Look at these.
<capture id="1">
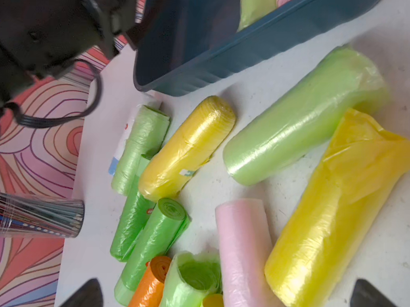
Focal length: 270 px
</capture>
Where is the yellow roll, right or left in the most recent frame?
right

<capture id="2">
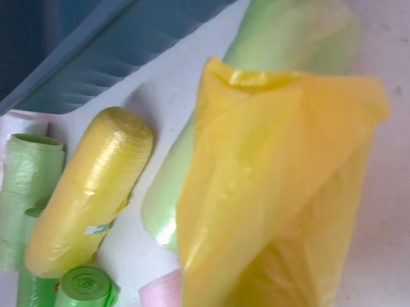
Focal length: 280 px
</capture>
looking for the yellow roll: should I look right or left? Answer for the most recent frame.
left

